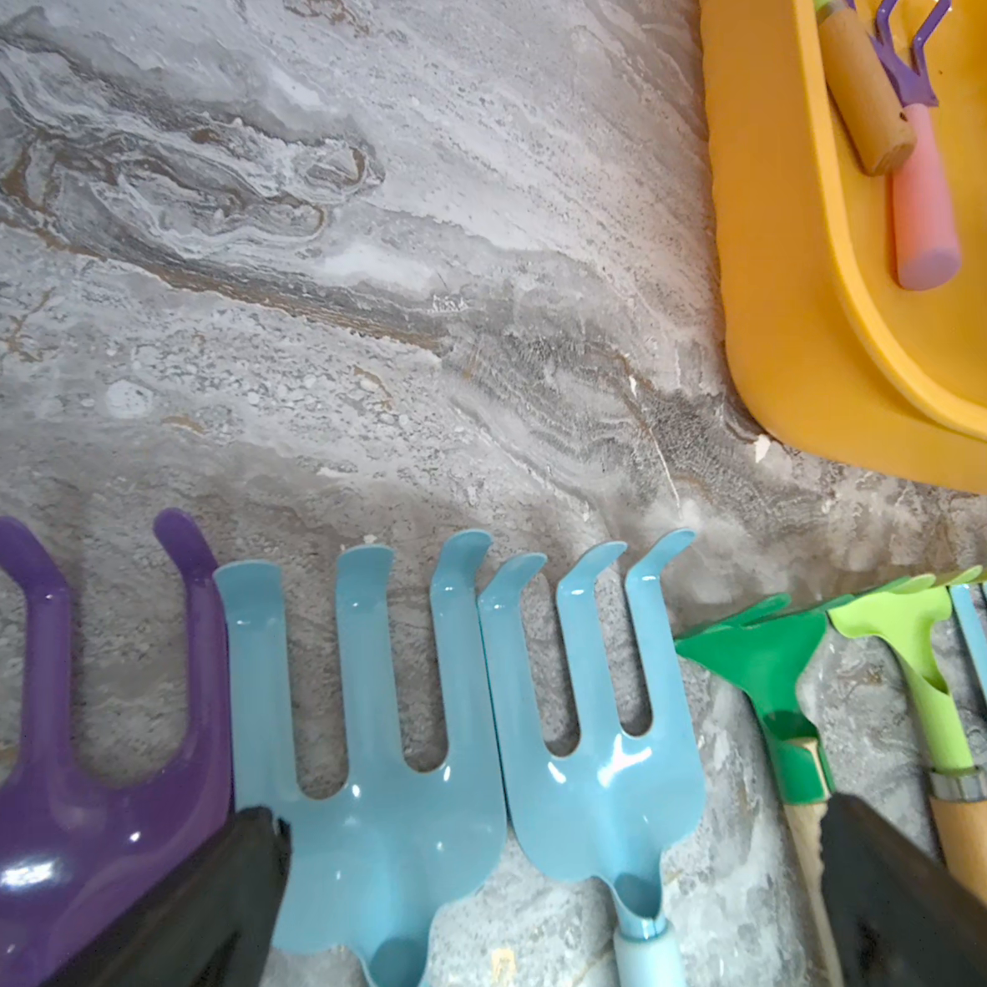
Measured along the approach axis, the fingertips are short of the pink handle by 24.1cm.
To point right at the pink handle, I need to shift 18.0cm to the right and 8.9cm up.
